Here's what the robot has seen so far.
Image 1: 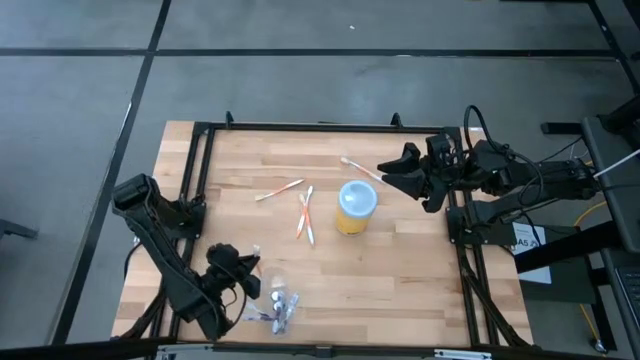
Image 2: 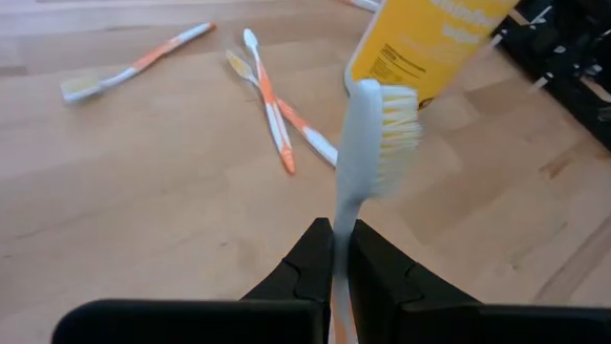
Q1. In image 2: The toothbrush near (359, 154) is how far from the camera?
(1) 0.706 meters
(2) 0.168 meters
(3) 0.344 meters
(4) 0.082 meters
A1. (4)

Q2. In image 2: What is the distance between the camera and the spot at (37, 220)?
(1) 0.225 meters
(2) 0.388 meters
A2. (1)

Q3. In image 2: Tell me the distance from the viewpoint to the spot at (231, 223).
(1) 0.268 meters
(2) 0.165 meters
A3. (1)

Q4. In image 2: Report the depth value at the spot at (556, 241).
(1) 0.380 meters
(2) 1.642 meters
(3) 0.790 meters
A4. (1)

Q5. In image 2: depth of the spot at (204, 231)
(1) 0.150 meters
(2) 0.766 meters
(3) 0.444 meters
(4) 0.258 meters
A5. (4)

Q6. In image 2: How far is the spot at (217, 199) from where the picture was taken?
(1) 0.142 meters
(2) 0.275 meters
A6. (2)

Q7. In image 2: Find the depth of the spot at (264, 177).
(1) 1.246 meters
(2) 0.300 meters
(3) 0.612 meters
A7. (2)

